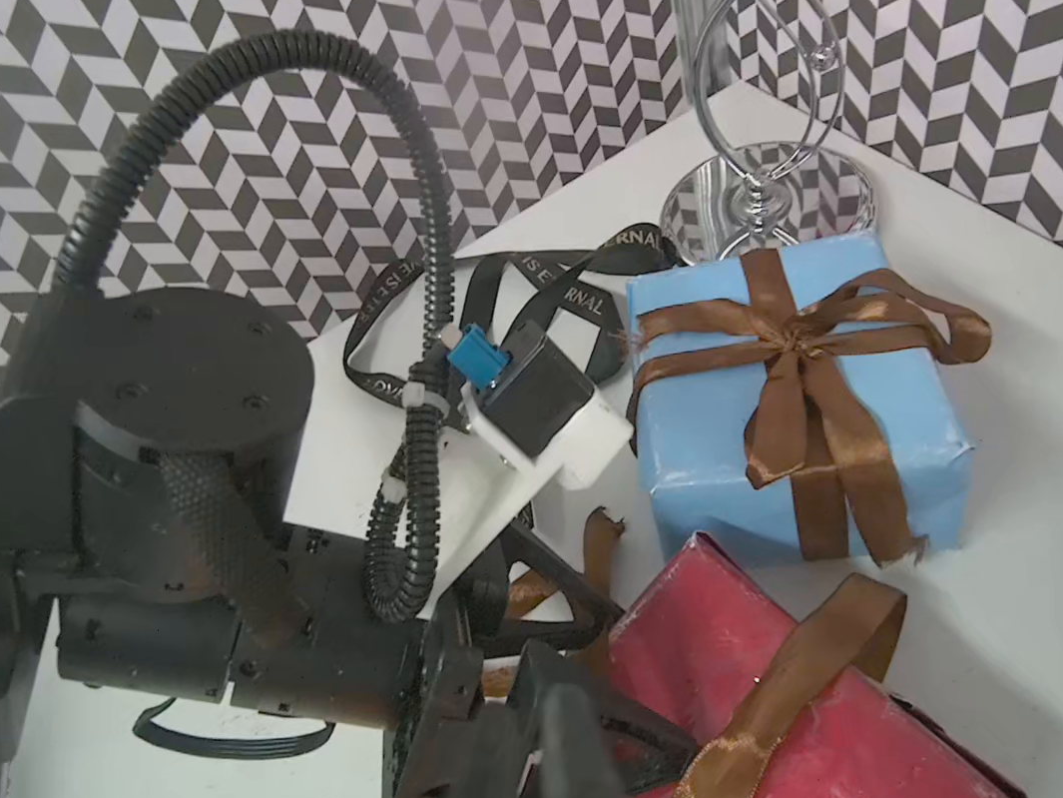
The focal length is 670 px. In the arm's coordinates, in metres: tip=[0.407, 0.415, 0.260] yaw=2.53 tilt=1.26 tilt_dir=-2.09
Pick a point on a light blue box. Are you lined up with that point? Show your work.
Light blue box: at (697, 408)
Going straight down, the gripper lands: below the image
Gap right in the image ≈ 0.056 m
Gap up in the image ≈ 0.172 m
Image right, in the arm's axes = (cos(yaw), sin(yaw)) = (cos(2.53), sin(2.53)) = (-0.819, 0.574)
Image up, in the arm's axes = (-sin(yaw), cos(yaw)) = (-0.574, -0.819)
Move = gap right × image right + gap up × image up = 0.056 × (-0.819, 0.574) + 0.172 × (-0.574, -0.819) = (-0.145, -0.109) m
Goal = tip + move = (0.407, 0.415) + (-0.145, -0.109) = (0.262, 0.306) m
Length of the move = √((-0.145)² + (-0.109)²) = 0.181 m
Lined up (within 0.02 m)? 0.181 ≥ 0.02, so no
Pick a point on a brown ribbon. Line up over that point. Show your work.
Brown ribbon: at (816, 437)
Going straight down, the gripper lands: below the image
Gap right in the image ≈ 0.101 m
Gap up in the image ≈ 0.149 m
Image right, in the arm's axes = (cos(yaw), sin(yaw)) = (cos(2.53), sin(2.53)) = (-0.819, 0.574)
Image up, in the arm's axes = (-sin(yaw), cos(yaw)) = (-0.574, -0.819)
Move = gap right × image right + gap up × image up = 0.101 × (-0.819, 0.574) + 0.149 × (-0.574, -0.819) = (-0.168, -0.064) m
Goal = tip + move = (0.407, 0.415) + (-0.168, -0.064) = (0.239, 0.351) m
Length of the move = √((-0.168)² + (-0.064)²) = 0.180 m
Lined up already (within 0.02 m)? 0.180 ≥ 0.02, so no
